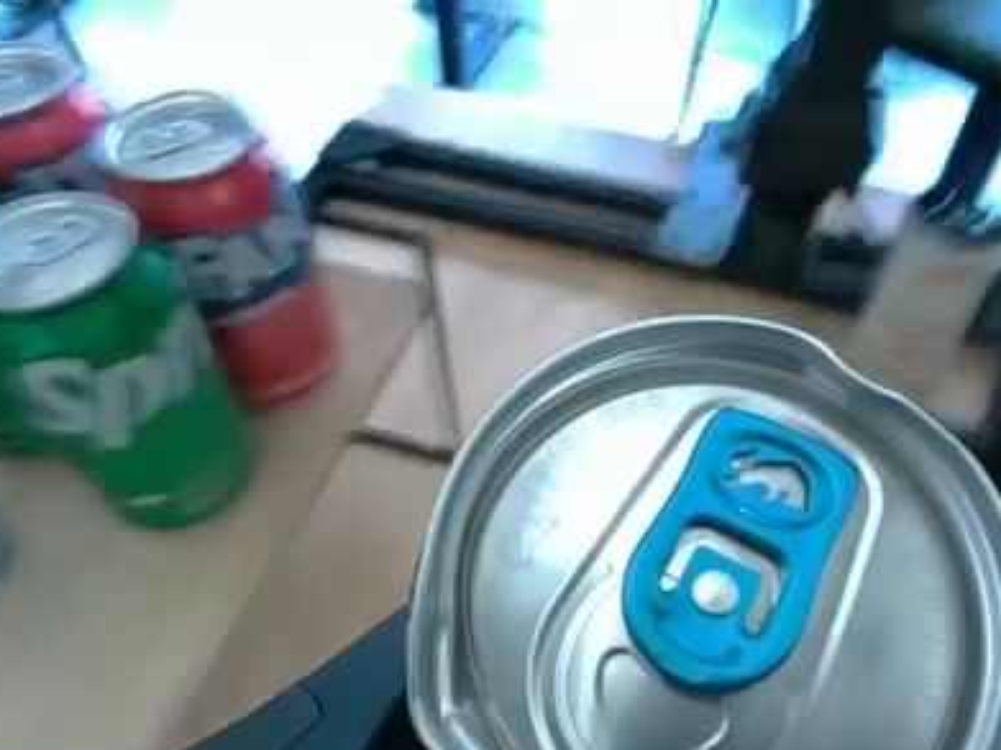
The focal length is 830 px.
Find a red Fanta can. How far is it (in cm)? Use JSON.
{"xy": [19, 113], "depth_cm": 29.9}
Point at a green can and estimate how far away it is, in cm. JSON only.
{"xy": [75, 341], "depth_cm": 25.1}
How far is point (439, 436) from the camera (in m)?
0.554
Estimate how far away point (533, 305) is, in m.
0.627
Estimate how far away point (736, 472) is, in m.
0.077
